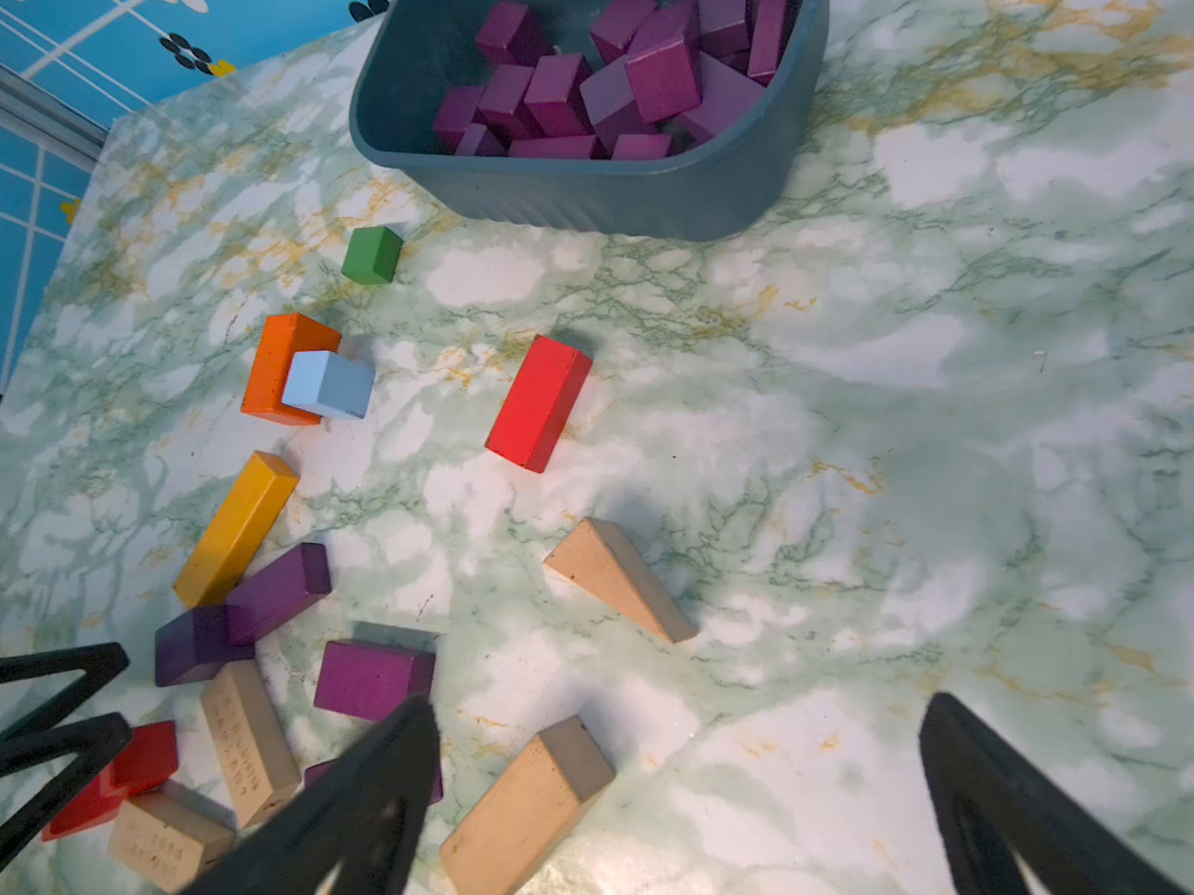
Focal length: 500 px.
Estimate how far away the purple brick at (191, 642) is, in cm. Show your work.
Actual size ~ 3.6 cm
Opposite edges: (179, 616), (210, 679)
Size in the image = sqrt((210 - 179)**2 + (679 - 616)**2) = 70 px
Distance = focal length * actual size / size in the image = 500 * 3.6 / 70 = 25.7 cm
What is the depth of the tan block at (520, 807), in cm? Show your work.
Actual size ~ 3.1 cm
Opposite edges: (493, 784), (559, 840)
Size in the image = sqrt((559 - 493)**2 + (840 - 784)**2) = 87 px
Distance = focal length * actual size / size in the image = 500 * 3.1 / 87 = 17.8 cm
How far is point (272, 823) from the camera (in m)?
0.069
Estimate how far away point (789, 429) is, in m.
0.217
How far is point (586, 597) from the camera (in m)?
0.226
